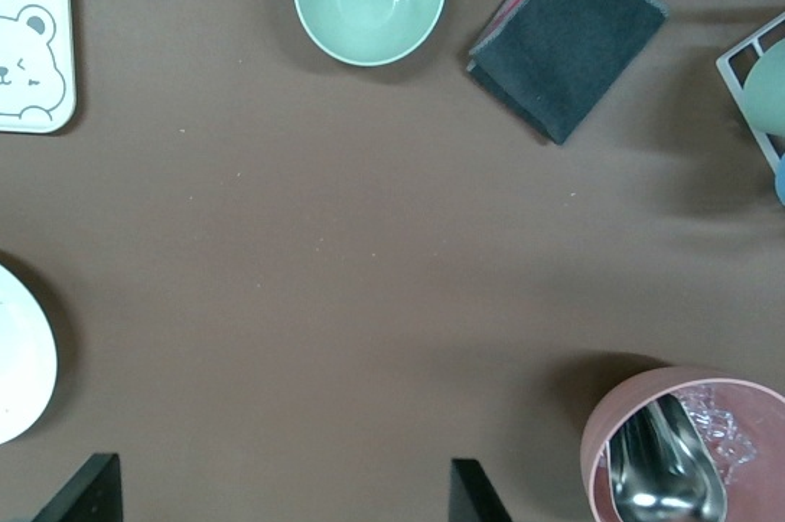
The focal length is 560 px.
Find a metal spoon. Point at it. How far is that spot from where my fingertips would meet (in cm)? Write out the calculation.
Where the fingertips would meet: pixel (290, 470), depth ≈ 16.4 cm
Metal spoon: pixel (667, 488), depth ≈ 51.8 cm
Forward = object depth − fingertip depth = 51.8 − 16.4 = 35.4 cm
Right of the fingertips ≈ 33.0 cm
Down from the fingertips ≈ 14.7 cm
Straight-line distance = √(forward² + right² + down²) = √(35.4² + 33.0² + 14.7²) = 50.6 cm
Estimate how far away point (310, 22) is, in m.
0.465
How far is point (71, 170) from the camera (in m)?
0.537
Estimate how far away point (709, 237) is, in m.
0.535
